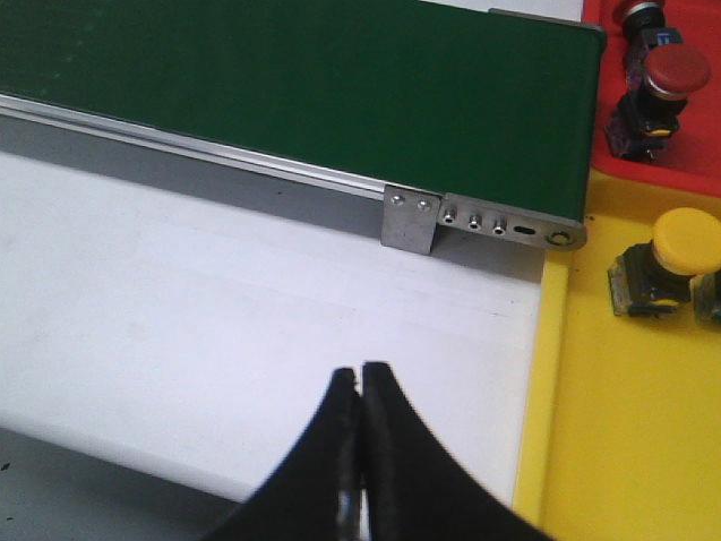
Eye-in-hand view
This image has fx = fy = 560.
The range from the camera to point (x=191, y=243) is 0.378 m.
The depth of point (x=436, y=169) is 0.319 m.
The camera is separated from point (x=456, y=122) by 0.333 m.
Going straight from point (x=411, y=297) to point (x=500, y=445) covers 0.102 m.
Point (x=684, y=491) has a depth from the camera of 0.306 m.
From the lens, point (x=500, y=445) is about 0.319 m away.
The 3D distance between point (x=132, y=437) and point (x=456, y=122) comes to 0.262 m.
